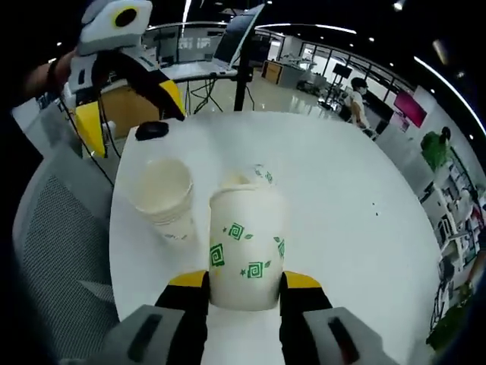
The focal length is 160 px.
**Question:** If the paper cup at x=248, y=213 tows the dark computer mouse behind it, which way is the pair heading in the image, left or right?
**Answer:** right

**Question:** To touch the paper cup, would the camera have to travel farther than the laptop is from it?
**Answer:** no

**Question:** With equal real widths, which would appear narrower in the image: the paper cup or the laptop?
**Answer:** the laptop

**Question:** Would pulling the paper cup toward the dark computer mouse mean dragging it to the right in the image?
**Answer:** no

**Question:** If this picture were rotated 90 degrees clockwise, which of the laptop or the dark computer mouse would be further left?
**Answer:** the dark computer mouse

